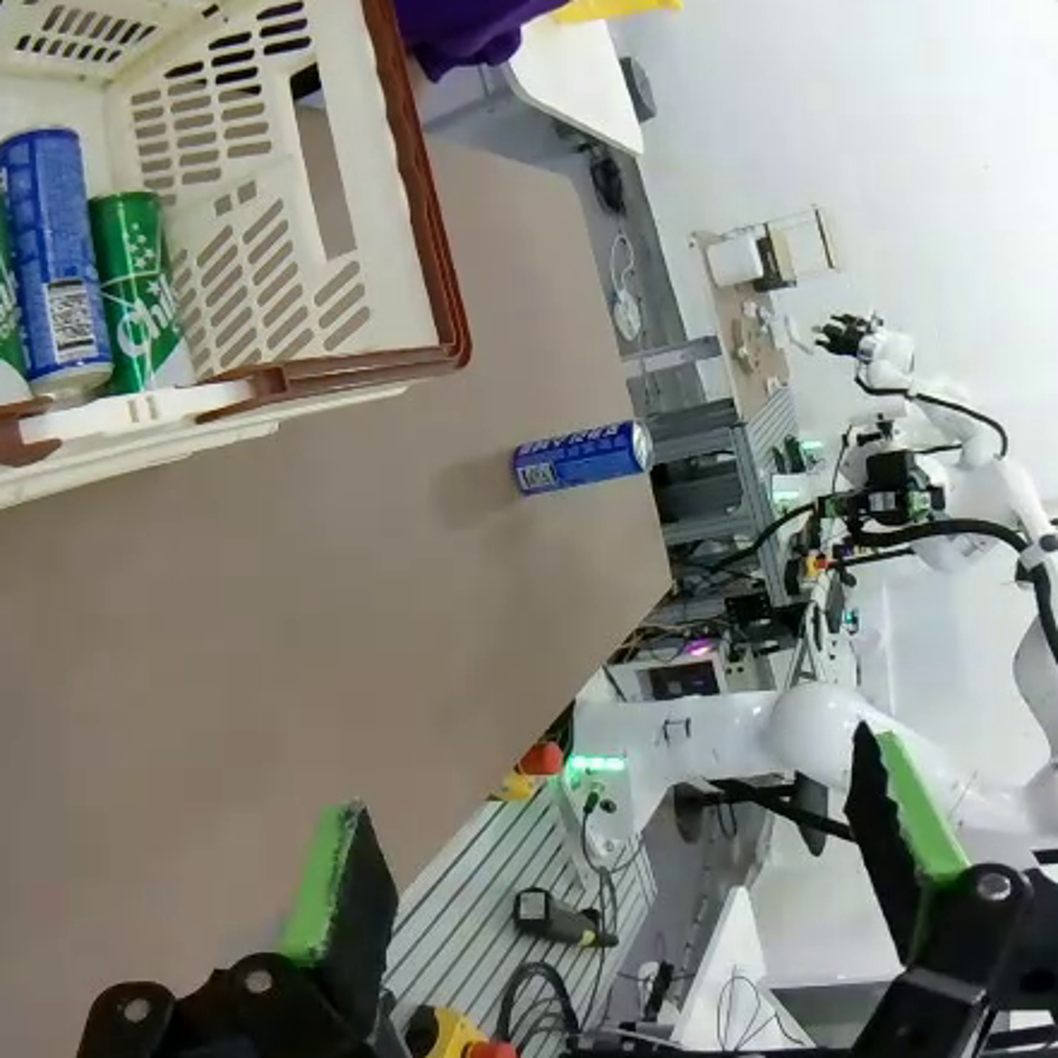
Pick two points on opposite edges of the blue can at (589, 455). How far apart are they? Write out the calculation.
Real size ≈ 13.6 cm
Edges: (513, 472), (649, 443)
Apparent size = √((649 - 513)² + (472 - 443)²) = 139 px
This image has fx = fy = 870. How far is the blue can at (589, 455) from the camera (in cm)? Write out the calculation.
Depth = focal length · real size / apparent size = 870 · 13.6 / 139 = 85.1 cm
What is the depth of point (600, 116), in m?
1.325
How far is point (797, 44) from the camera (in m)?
3.709
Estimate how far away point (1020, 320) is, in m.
3.728
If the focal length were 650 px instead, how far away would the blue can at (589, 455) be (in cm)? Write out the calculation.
Depth = focal length · real size / apparent size = 650 · 13.6 / 139 = 63.6 cm
